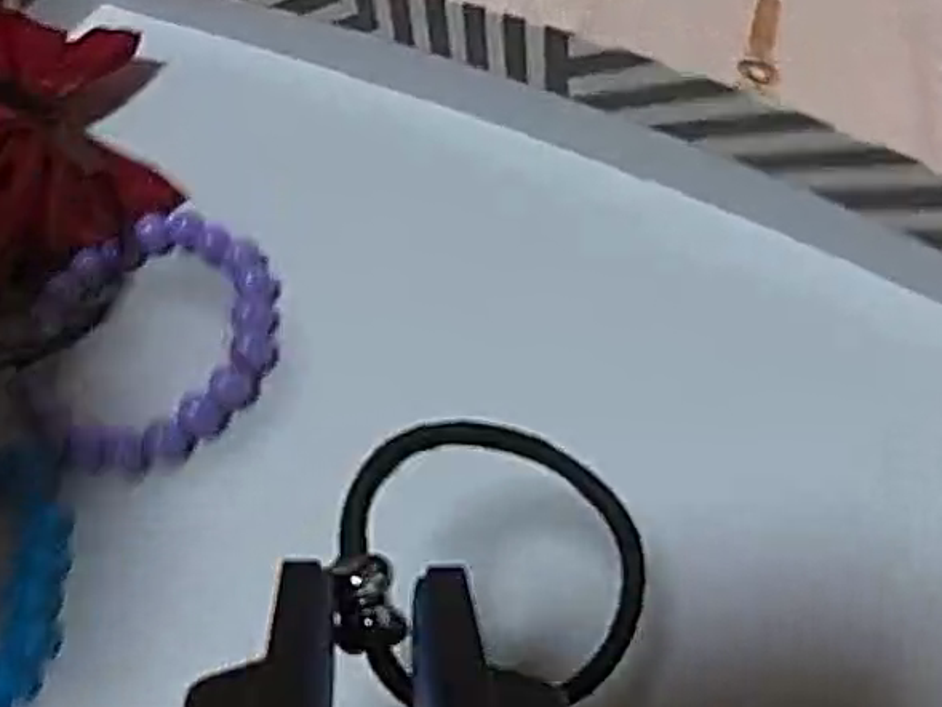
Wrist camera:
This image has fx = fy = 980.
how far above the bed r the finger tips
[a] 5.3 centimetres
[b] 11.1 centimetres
a
